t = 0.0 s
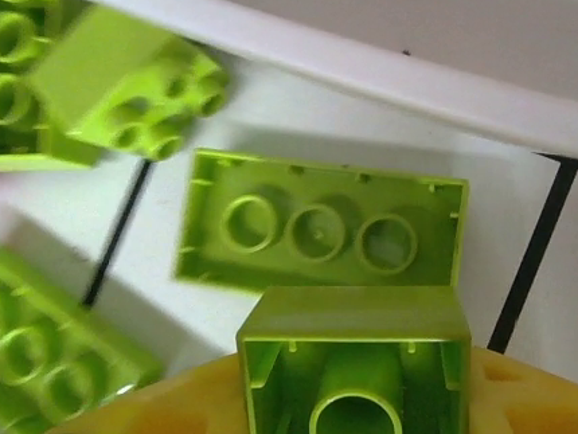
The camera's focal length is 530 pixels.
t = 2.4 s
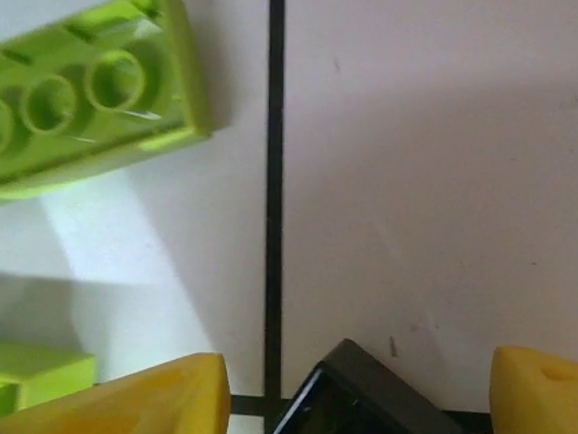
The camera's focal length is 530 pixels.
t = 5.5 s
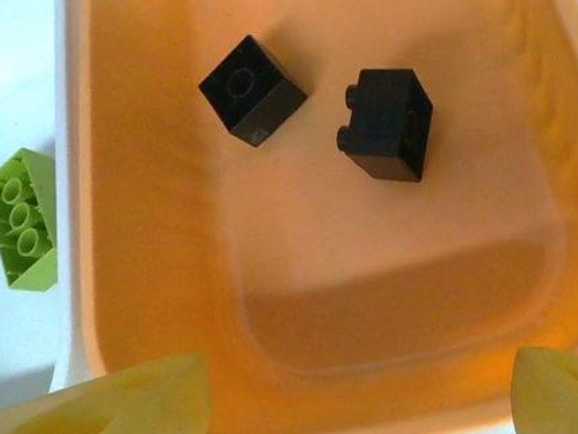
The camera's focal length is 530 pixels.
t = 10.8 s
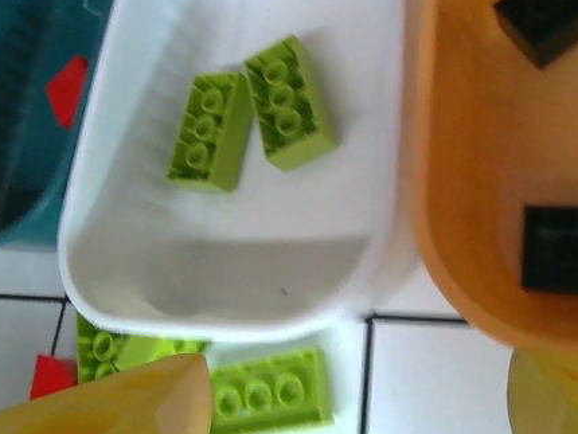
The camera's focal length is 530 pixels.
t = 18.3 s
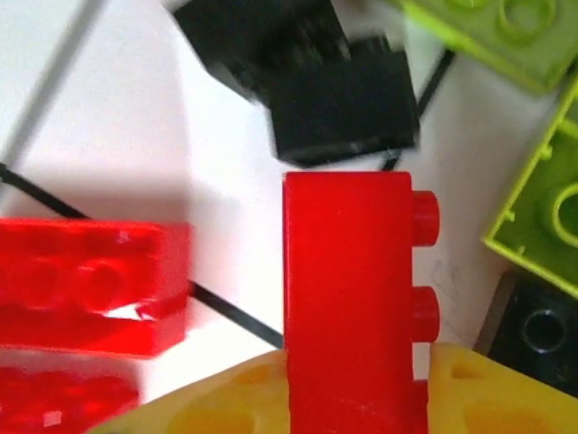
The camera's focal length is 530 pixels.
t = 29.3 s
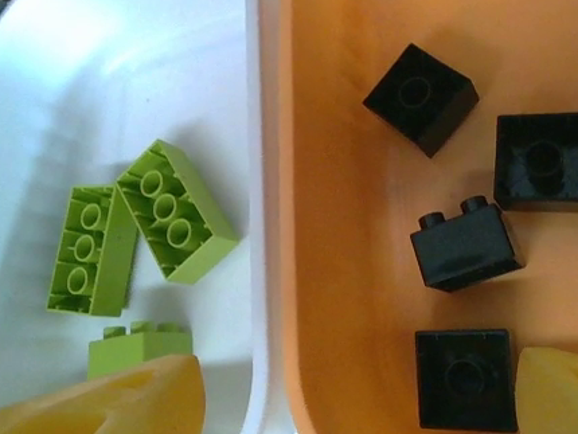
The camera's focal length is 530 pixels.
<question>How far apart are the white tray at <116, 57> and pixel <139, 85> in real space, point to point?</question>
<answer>2.3 centimetres.</answer>
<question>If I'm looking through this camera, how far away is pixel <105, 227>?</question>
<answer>26.7 centimetres.</answer>
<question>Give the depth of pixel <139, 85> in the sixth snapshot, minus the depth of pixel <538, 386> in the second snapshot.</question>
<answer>24.0 centimetres.</answer>
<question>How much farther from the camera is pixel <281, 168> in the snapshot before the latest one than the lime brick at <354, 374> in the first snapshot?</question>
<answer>7.9 centimetres.</answer>
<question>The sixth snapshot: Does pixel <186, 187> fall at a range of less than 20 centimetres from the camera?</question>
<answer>No.</answer>
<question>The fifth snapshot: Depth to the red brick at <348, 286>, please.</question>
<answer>8.9 centimetres.</answer>
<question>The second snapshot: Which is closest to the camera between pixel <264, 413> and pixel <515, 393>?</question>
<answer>Pixel <515, 393>.</answer>
